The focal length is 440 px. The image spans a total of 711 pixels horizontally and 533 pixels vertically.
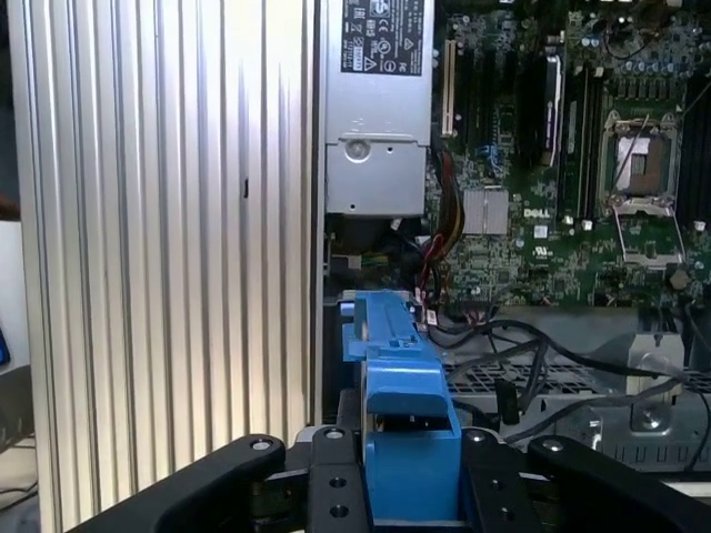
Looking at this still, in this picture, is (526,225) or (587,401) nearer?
(587,401)

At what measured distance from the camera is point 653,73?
1.396 feet

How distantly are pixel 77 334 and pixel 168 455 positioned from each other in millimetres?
159

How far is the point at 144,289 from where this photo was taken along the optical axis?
454mm

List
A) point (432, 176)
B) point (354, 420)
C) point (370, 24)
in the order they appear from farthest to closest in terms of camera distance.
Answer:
1. point (432, 176)
2. point (370, 24)
3. point (354, 420)

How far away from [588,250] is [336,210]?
0.29 meters

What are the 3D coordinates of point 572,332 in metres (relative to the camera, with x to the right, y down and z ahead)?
(0.228, 0.063, 0.459)

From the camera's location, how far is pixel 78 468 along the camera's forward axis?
0.46 metres

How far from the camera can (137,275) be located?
45.0cm

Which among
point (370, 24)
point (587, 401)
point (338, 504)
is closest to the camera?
point (338, 504)

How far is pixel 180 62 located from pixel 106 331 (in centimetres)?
28.5

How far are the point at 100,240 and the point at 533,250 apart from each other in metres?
0.44

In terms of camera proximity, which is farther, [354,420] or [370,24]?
[370,24]

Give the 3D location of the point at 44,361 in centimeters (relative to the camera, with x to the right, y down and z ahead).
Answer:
(-32.4, 9.3, 45.5)

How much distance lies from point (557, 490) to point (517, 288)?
35.9cm

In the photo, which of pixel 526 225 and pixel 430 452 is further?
pixel 526 225

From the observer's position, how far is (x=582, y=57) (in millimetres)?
420

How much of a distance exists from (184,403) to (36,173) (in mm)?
281

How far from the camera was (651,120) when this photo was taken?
42.5 centimetres

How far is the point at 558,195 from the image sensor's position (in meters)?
0.43

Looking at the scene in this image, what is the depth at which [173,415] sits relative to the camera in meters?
0.46

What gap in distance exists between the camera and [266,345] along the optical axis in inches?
18.33

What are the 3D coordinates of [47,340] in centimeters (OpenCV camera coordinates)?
(-32.2, 7.1, 45.5)
